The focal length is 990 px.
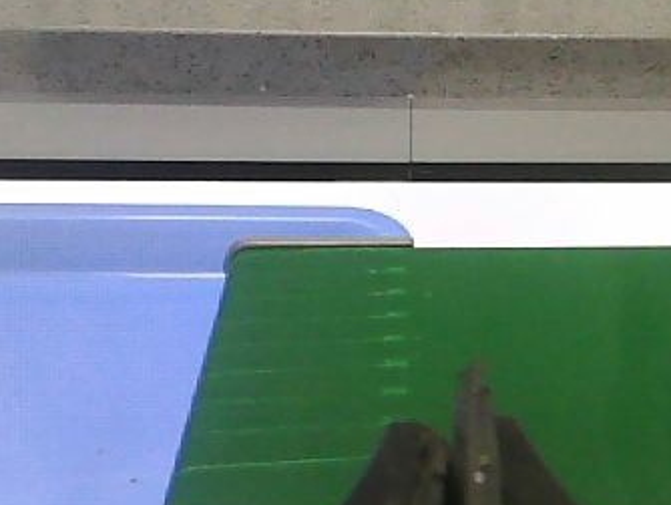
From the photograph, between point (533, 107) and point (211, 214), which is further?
point (533, 107)

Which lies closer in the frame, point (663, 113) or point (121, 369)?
point (121, 369)

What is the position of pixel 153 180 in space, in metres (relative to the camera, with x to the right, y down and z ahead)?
(-0.108, -0.043, 0.614)

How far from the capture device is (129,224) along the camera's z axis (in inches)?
20.16

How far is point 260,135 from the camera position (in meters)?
0.593

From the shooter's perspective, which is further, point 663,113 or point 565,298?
point 663,113

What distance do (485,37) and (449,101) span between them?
4.5 cm

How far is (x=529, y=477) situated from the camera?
94mm

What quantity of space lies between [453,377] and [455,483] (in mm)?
255

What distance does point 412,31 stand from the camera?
1.793ft

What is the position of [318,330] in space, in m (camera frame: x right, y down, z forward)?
(-0.006, 0.030, 0.378)

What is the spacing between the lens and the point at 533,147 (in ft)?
1.903

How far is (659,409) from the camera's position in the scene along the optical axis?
33.4cm

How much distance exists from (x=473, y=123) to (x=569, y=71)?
0.210 feet

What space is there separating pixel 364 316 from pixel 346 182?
0.230 meters

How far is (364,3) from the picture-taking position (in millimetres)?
579

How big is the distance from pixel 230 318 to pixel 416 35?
0.754 ft

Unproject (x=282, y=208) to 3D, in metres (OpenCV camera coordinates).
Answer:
(-0.027, -0.023, 0.519)

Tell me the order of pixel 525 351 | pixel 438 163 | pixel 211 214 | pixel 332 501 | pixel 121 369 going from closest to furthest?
pixel 332 501
pixel 525 351
pixel 121 369
pixel 211 214
pixel 438 163

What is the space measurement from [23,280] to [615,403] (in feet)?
1.036

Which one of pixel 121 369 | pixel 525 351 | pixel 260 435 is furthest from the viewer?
pixel 121 369

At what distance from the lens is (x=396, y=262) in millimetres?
413

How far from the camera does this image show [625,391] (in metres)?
0.342
